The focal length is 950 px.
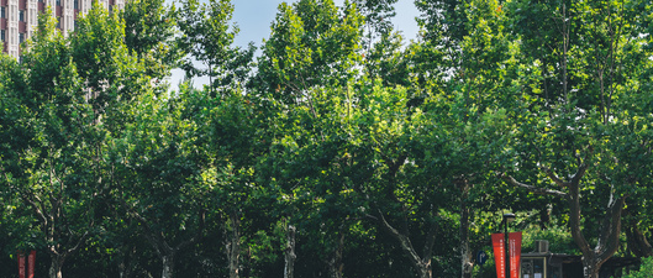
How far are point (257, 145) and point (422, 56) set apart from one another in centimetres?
763

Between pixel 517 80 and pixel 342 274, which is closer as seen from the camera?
pixel 517 80

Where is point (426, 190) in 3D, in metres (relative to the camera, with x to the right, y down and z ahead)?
(3.89, 2.02, 37.71)

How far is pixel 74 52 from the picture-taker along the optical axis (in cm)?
4330

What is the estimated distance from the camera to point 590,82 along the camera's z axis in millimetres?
33605

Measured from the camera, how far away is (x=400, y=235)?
37635 mm

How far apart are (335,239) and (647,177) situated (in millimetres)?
16081

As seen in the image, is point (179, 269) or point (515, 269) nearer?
point (515, 269)

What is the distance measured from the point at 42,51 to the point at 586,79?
24.8 meters

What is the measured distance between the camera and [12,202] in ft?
148

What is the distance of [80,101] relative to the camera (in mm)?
43322

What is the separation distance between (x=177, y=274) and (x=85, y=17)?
1555 centimetres

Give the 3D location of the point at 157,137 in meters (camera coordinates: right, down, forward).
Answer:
(-7.21, -0.05, 40.35)

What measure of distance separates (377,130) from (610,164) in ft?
26.4

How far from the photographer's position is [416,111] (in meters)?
34.9

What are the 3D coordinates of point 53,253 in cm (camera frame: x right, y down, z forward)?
(-1346, 568, 4644)

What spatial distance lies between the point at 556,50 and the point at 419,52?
23.6ft

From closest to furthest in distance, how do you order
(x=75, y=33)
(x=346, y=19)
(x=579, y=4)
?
(x=579, y=4) → (x=346, y=19) → (x=75, y=33)

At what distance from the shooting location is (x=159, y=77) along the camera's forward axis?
46.7 metres

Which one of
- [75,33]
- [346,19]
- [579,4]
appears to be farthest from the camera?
[75,33]

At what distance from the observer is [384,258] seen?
47.7 meters

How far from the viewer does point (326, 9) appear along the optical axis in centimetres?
3840
